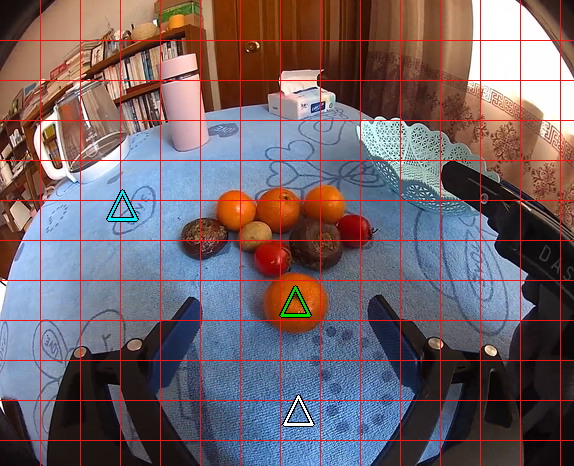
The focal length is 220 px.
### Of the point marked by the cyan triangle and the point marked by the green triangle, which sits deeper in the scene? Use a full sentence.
Between the point marked by the green triangle and the point marked by the cyan triangle, the one that lies farther from the camera is the point marked by the cyan triangle.

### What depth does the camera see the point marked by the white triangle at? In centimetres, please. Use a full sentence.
Looking through the camera, the point marked by the white triangle is about 9.9 centimeters away.

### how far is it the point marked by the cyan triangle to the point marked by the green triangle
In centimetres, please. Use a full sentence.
The Euclidean distance from the point marked by the cyan triangle to the point marked by the green triangle measures 25.3 centimeters.

